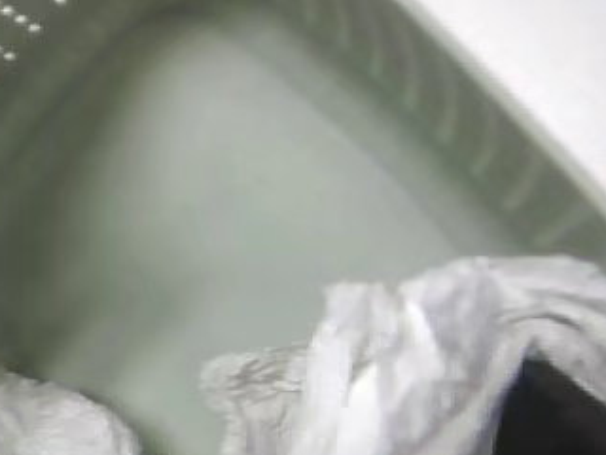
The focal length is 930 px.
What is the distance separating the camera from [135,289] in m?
0.258

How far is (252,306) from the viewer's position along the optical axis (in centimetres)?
25.0

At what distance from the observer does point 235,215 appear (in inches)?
10.07

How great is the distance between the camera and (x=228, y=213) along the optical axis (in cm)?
25.6

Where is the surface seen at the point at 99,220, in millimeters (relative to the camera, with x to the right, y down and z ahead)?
(-57, -2, 259)

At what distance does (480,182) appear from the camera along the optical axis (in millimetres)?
250

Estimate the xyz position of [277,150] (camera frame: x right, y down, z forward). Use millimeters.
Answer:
(-7, -21, 260)

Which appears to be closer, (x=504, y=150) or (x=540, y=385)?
(x=540, y=385)

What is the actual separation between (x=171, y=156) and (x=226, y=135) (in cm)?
1.6

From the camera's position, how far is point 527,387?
0.112 metres

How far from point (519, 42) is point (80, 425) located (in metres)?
0.155

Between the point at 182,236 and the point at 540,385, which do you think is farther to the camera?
the point at 182,236

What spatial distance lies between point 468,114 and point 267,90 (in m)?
0.056

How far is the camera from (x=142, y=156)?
25.8cm

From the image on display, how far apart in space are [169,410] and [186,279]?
3.6cm

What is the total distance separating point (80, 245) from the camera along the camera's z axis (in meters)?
0.260

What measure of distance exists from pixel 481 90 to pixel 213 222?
8.1 centimetres

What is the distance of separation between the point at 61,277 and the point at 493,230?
4.71 inches

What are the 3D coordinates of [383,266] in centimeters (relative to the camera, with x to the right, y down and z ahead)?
(2.1, 1.0, 25.0)

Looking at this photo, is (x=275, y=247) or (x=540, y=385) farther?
(x=275, y=247)

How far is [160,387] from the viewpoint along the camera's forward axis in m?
0.253
